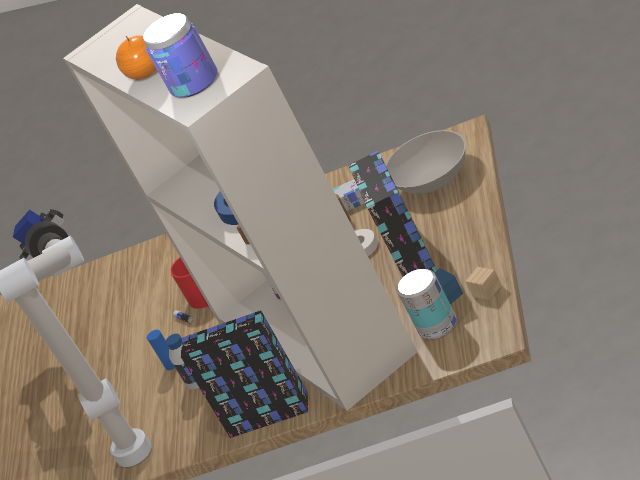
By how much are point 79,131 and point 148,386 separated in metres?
2.799

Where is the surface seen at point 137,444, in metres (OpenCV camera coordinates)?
(-0.330, 0.370, 3.762)

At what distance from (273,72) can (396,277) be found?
8.570 ft

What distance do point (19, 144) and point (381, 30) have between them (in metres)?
1.270

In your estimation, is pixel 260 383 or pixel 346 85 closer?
pixel 260 383

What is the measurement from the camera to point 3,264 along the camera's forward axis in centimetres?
620.0

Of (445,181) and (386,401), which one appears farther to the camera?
(445,181)

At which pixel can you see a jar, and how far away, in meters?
(179, 55), 3.316 meters

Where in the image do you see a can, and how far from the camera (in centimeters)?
(426, 304), 364.9 centimeters

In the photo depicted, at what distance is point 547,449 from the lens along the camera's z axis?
4620mm

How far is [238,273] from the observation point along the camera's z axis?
156.80 inches

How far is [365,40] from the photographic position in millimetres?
6337

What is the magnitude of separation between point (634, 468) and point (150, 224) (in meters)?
2.027

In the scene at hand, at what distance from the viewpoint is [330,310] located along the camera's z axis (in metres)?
3.559

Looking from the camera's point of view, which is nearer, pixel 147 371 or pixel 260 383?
pixel 260 383

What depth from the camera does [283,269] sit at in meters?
3.480

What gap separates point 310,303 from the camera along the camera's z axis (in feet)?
11.588

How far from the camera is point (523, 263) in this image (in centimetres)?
517.0

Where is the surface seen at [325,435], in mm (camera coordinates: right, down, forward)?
(13, 467, 4974)
